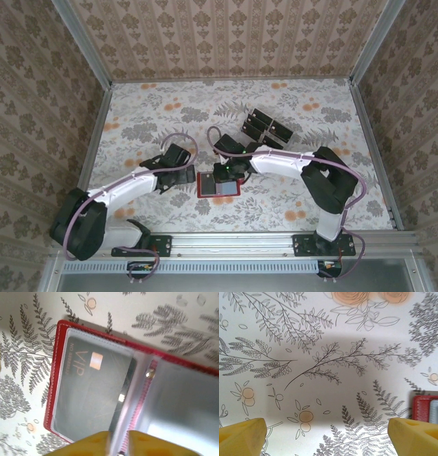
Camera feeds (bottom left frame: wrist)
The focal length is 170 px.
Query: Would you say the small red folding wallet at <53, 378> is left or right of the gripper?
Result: left
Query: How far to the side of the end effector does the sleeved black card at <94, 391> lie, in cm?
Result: 1.8 to the left
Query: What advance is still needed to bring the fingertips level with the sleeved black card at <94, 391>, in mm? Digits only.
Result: 40
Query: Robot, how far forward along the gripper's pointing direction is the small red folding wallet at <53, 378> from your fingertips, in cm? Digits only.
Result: 6.2
